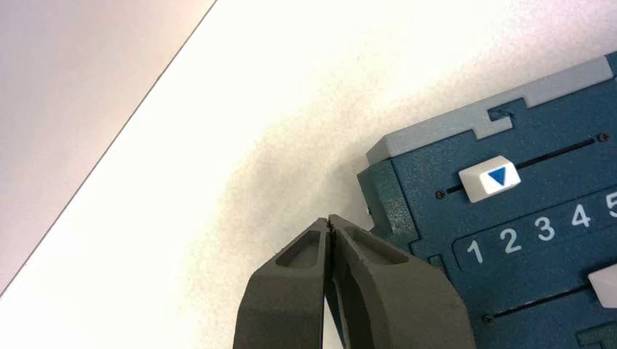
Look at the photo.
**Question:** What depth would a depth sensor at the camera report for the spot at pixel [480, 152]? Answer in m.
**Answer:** 0.138 meters

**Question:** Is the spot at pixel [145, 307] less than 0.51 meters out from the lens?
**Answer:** Yes

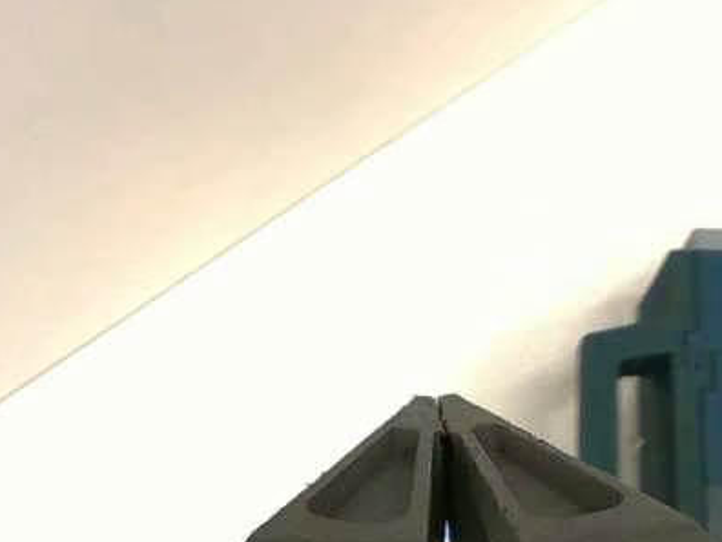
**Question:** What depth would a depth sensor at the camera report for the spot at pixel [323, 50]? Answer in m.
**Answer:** 0.401 meters

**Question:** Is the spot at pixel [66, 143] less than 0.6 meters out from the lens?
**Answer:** Yes

